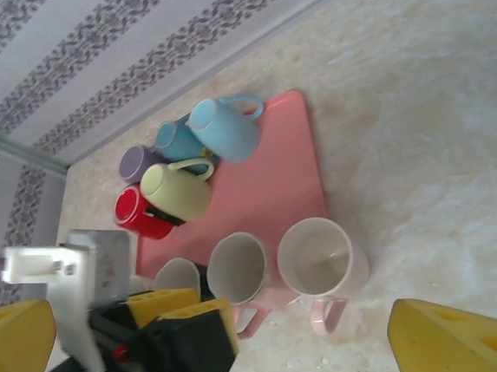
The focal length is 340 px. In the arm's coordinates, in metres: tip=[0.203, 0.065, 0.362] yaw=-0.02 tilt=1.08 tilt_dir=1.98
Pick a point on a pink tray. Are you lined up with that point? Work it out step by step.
Pink tray: pixel (270, 192)
Where the gripper would land if lowered vertically: (433, 347)
Error right in the picture ≈ -0.168 m
Error up in the picture ≈ 0.226 m
Picture right, in the arm's axes = (cos(yaw), sin(yaw)) = (cos(-0.02), sin(-0.02)) = (1.000, -0.020)
Picture up, in the arm's axes = (-sin(yaw), cos(yaw)) = (0.020, 1.000)
Move = error right × picture right + error up × picture up = -0.168 × (1.000, -0.020) + 0.226 × (0.020, 1.000) = (-0.163, 0.229) m
New position = tip + move = (0.203, 0.065) + (-0.163, 0.229) = (0.040, 0.294) m
Distance to move = √((-0.163)² + 0.229²) = 0.281 m
Lined up (within 0.02 m)? 0.281 ≥ 0.02, so no
